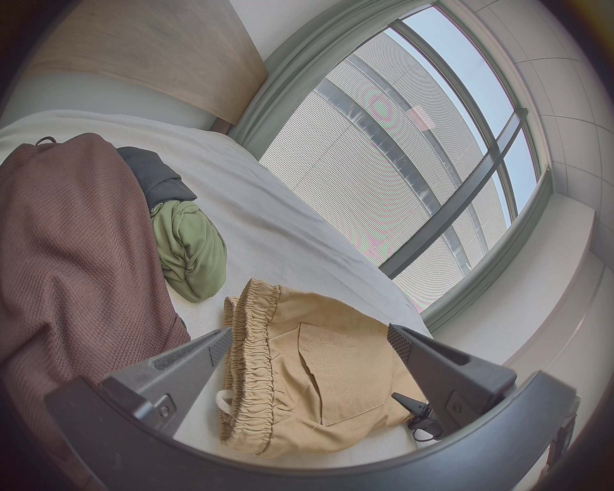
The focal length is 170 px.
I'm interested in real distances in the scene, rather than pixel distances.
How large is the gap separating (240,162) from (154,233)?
0.616m

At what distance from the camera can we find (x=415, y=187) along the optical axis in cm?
112.3

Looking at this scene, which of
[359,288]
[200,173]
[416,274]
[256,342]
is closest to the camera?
[256,342]

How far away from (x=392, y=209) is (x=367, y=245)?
0.356 metres

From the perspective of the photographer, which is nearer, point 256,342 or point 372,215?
point 256,342

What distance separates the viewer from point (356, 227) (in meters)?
1.266

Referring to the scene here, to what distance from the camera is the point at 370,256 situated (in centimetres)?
137.3

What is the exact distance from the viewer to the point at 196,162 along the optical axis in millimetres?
350

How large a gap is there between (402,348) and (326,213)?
1189 mm

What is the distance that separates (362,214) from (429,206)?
617 millimetres

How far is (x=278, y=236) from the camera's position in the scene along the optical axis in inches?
15.76

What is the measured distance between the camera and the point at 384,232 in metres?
1.276

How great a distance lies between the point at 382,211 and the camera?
1202mm

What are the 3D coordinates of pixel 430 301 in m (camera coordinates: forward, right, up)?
(1.449, 1.300, -0.583)

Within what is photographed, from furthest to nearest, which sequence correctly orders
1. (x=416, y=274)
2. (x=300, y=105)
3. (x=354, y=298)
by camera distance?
(x=416, y=274)
(x=300, y=105)
(x=354, y=298)

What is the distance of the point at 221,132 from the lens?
32.29 inches

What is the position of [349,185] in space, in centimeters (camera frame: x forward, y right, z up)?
(112.6, 30.7, 43.4)

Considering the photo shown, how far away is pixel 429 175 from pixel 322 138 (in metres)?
0.876

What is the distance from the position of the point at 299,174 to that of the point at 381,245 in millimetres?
873

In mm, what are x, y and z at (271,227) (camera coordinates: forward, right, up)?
(406, -88, 47)

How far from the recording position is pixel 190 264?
0.495ft

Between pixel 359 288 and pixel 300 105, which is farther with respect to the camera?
pixel 300 105
